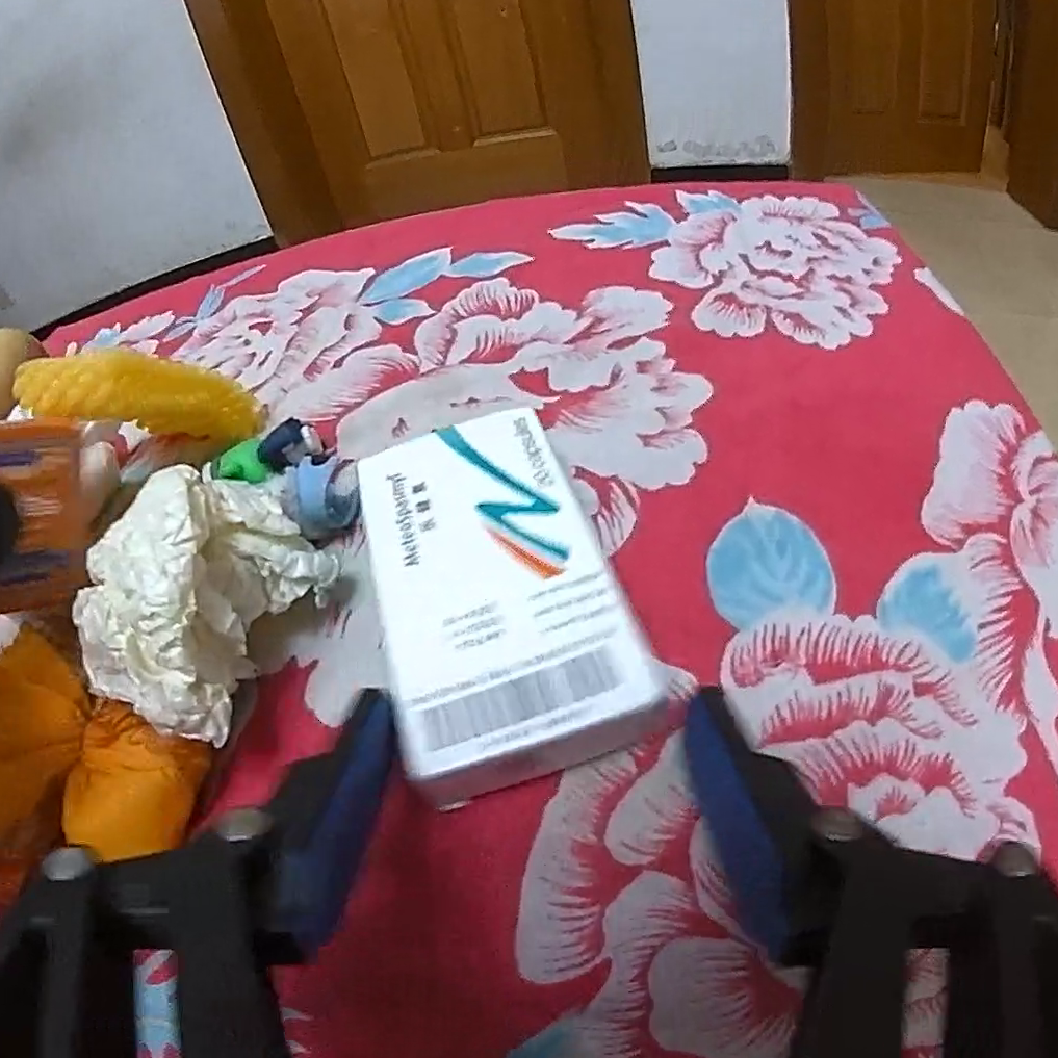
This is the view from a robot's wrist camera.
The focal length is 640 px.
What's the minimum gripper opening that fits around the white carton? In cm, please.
4.8
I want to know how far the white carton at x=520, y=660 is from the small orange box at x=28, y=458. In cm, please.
13.1
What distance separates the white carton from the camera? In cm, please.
12.0
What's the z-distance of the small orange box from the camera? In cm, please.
12.1
